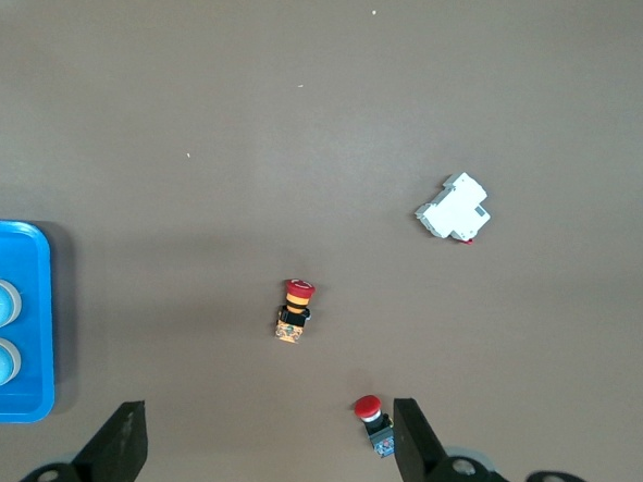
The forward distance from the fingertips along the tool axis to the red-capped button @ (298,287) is 369 mm.
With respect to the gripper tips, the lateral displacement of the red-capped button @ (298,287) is 16 mm right.
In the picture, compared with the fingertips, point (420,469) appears lower.
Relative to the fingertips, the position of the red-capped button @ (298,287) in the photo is higher.
